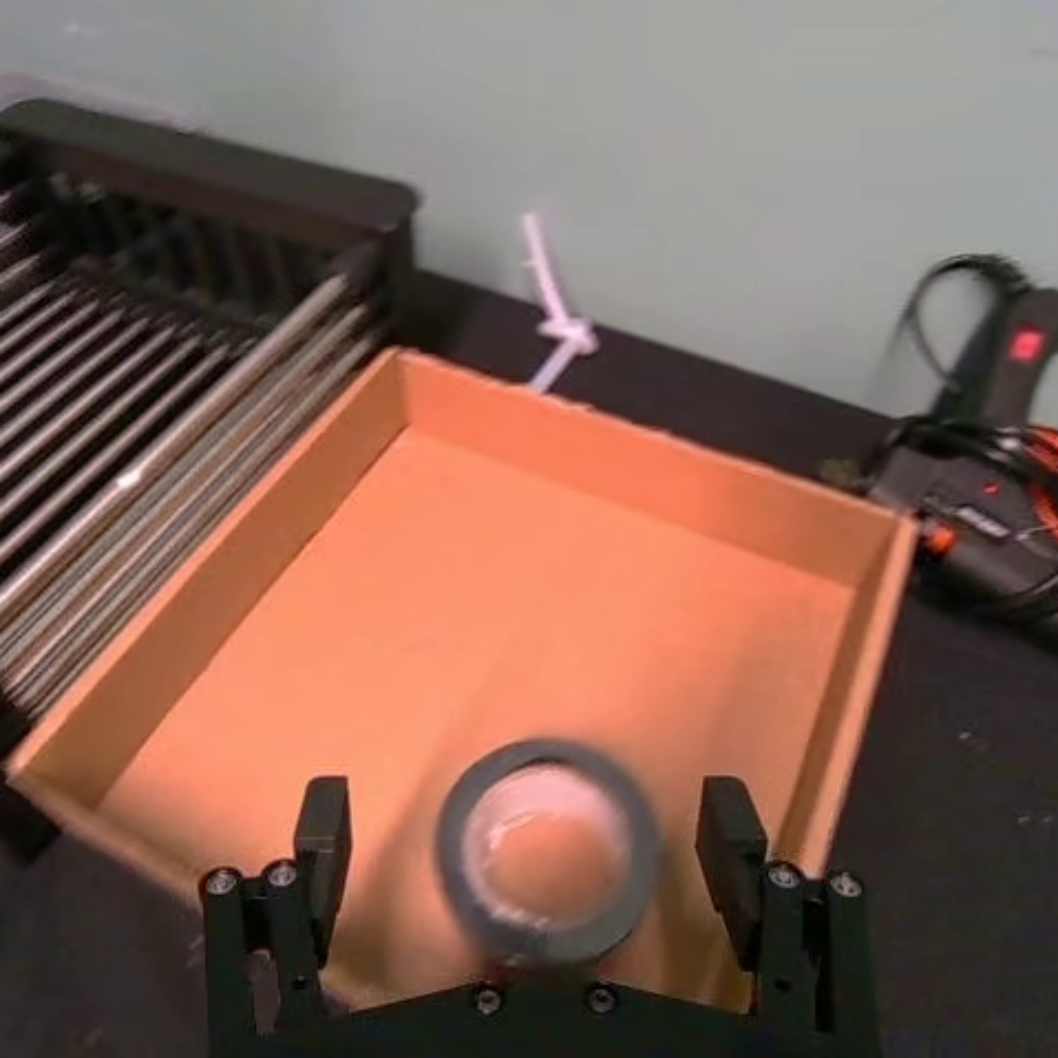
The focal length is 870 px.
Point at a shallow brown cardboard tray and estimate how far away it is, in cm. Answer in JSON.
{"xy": [478, 564], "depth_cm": 31.9}
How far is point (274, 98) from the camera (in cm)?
43.4
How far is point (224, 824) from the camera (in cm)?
25.9
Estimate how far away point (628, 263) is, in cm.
39.2
